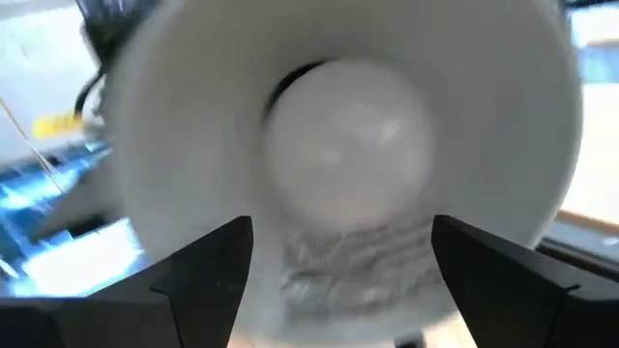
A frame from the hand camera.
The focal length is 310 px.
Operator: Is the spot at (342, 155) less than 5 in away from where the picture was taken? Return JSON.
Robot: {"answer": false}
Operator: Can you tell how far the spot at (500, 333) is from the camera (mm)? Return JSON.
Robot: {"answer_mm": 74}
